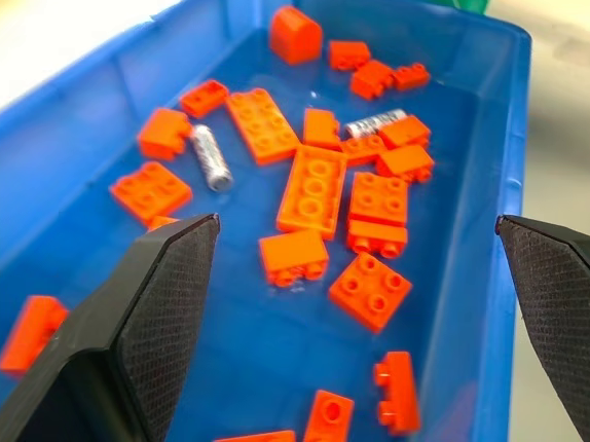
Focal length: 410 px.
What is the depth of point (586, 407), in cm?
6.8
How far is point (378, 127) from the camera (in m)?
0.269
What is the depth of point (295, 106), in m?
0.292
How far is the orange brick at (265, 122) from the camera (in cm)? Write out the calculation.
True size ≈ 2.9 cm
Edge pixels: (243, 135), (281, 114)
Size in pixels = √((281 − 243)² + (135 − 114)²) = 43 px
Distance from the camera = focal length × true size ÷ size in pixels = 410 × 2.9 ÷ 43 = 27.7 cm
